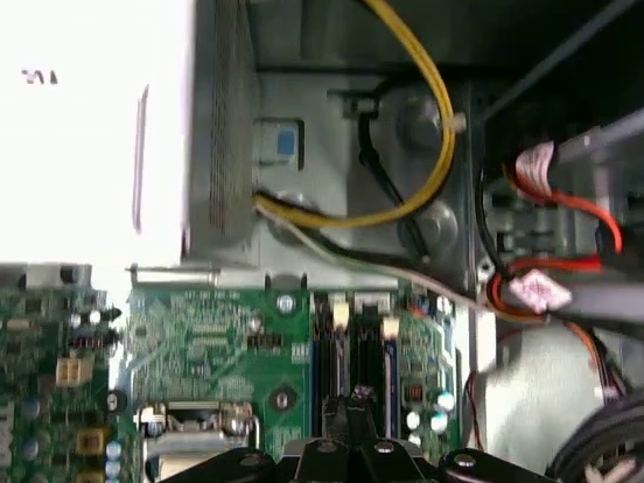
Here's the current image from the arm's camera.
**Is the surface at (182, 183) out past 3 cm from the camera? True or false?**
True.

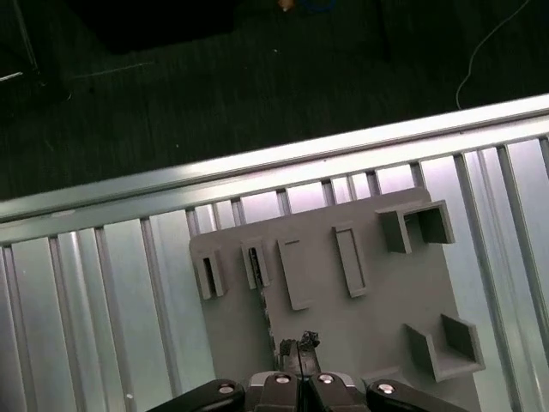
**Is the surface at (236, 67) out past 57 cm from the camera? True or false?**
True.

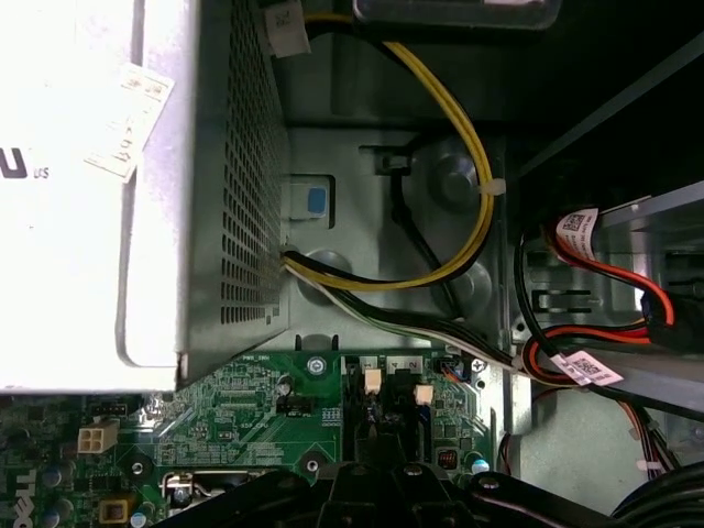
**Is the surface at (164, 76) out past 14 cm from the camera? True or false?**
False.

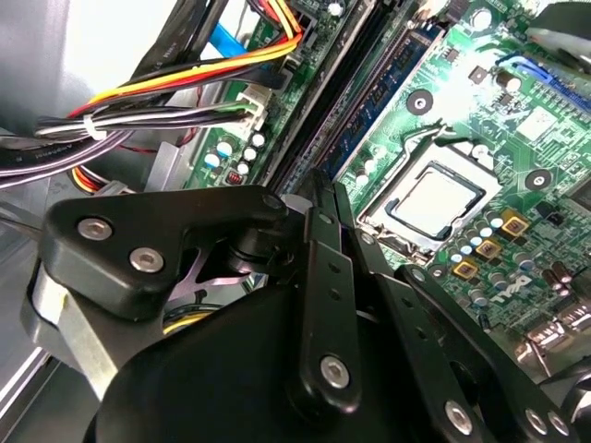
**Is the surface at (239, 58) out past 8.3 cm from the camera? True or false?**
True.

